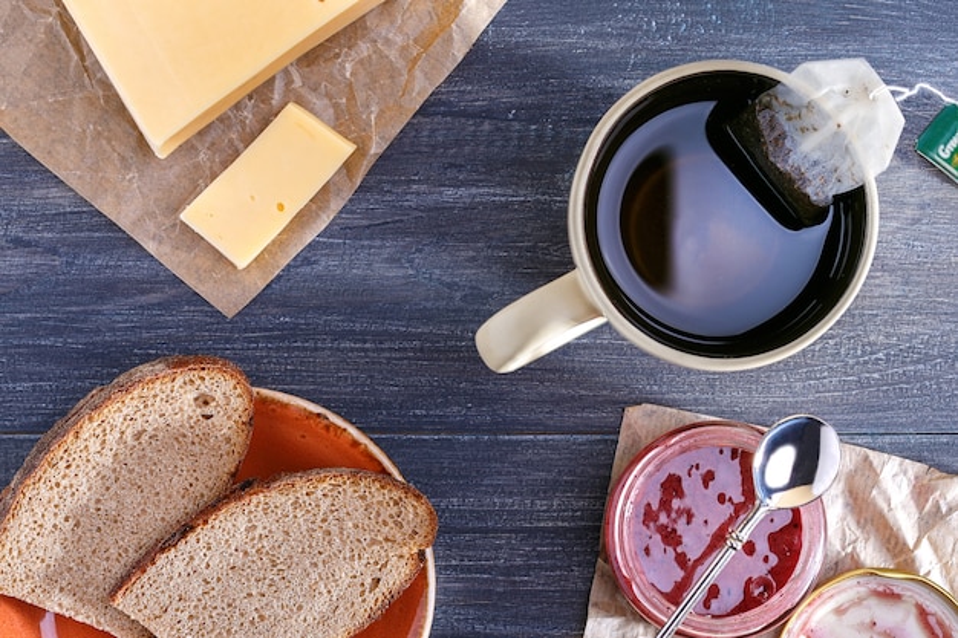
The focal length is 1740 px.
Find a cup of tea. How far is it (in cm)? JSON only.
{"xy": [687, 240], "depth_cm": 51.6}
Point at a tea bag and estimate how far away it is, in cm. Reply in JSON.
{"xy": [810, 138], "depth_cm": 49.5}
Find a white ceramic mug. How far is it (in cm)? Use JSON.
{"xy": [629, 311], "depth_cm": 49.6}
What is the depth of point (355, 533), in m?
0.528
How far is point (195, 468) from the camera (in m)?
0.529
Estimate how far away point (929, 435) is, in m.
0.561
